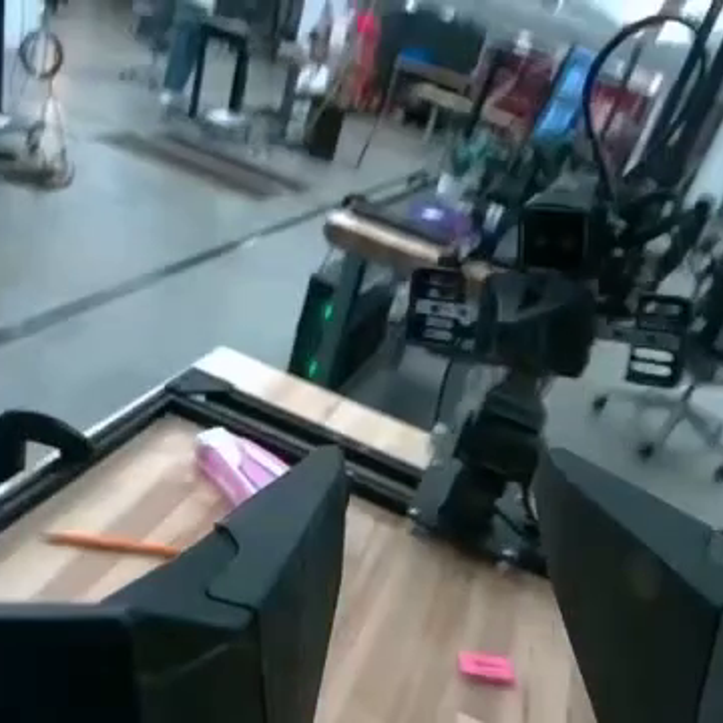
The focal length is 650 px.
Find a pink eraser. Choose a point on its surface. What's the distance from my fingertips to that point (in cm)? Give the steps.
Where the fingertips would meet: pixel (453, 480), depth ≈ 11.0 cm
Pink eraser: pixel (491, 669), depth ≈ 56.9 cm
Forward = object depth − fingertip depth = 56.9 − 11.0 = 45.9 cm
Right of the fingertips ≈ 7.6 cm
Down from the fingertips ≈ 24.8 cm
Total distance = √(forward² + right² + down²) = √(45.9² + 7.6² + 24.8²) = 52.7 cm
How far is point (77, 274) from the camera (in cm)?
296.0
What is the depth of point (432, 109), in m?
5.22
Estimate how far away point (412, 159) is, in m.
5.37
